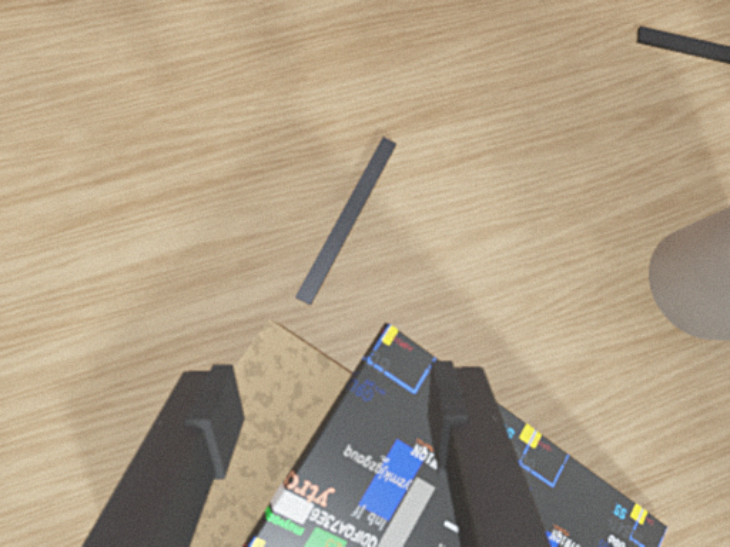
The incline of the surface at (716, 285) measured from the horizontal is 88 degrees.
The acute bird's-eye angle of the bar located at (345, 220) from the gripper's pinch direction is 62 degrees.
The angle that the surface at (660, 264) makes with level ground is 86 degrees.
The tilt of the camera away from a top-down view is 12 degrees.
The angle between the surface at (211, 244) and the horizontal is 0 degrees.
